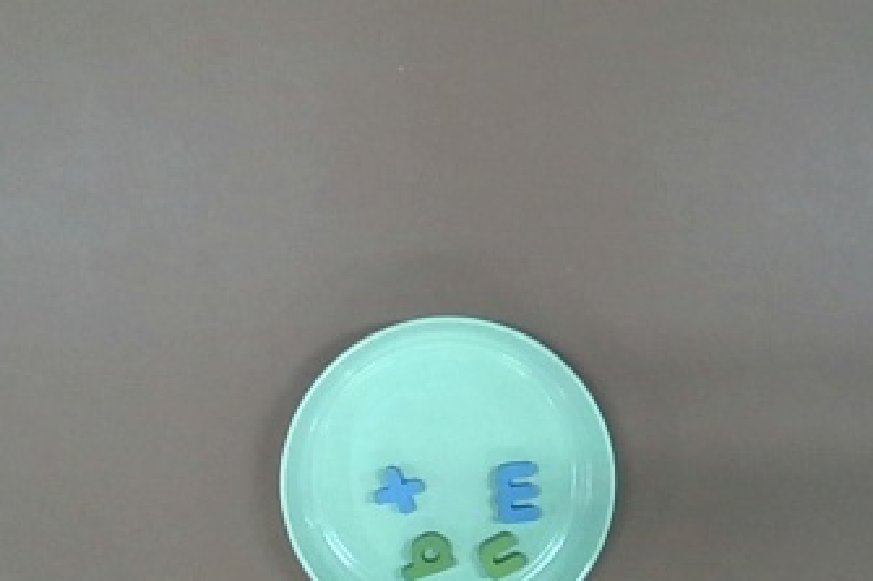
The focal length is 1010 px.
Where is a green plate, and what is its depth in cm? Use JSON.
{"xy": [444, 462], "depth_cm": 62.4}
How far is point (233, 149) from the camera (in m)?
0.618
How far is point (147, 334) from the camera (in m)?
0.621
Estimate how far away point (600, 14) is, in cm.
62.0
